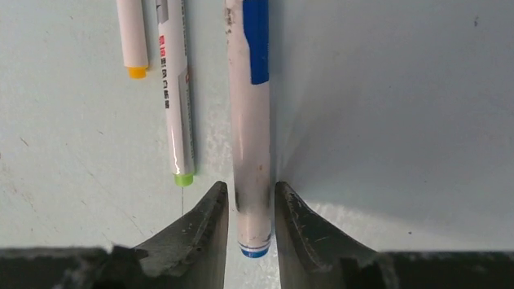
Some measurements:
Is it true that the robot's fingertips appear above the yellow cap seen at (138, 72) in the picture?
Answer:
no
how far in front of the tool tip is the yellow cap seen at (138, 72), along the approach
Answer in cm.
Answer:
3.7
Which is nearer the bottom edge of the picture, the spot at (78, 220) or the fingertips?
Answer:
the spot at (78, 220)
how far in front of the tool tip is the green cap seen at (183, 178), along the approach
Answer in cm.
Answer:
1.0
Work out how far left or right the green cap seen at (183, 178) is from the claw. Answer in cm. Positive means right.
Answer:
-3.1
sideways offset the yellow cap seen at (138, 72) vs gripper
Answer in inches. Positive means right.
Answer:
-1.9
